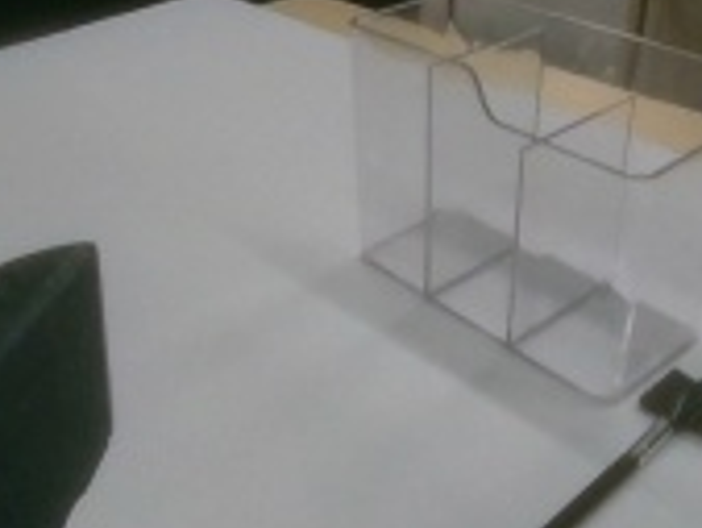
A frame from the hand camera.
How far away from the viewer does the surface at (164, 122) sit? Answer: 47.9 centimetres
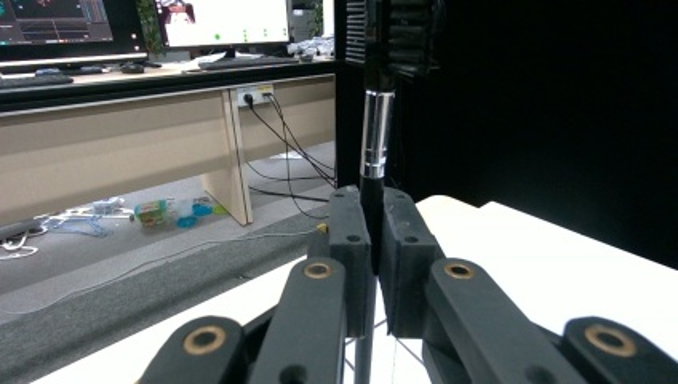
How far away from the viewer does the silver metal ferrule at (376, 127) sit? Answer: 9.0 centimetres
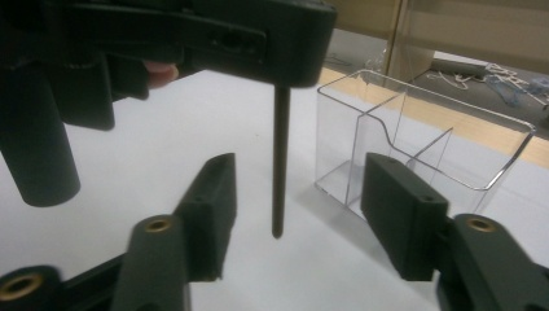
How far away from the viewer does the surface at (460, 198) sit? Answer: 15.9 centimetres
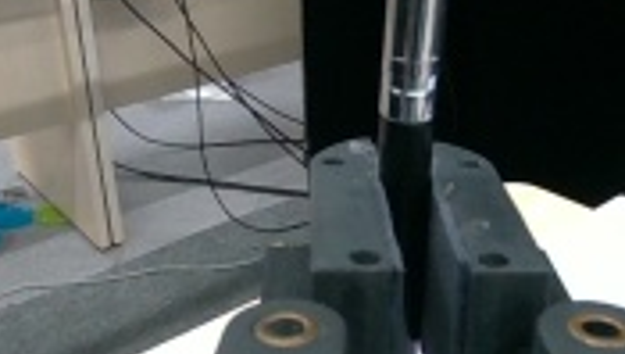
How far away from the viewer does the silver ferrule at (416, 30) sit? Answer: 9.0 centimetres
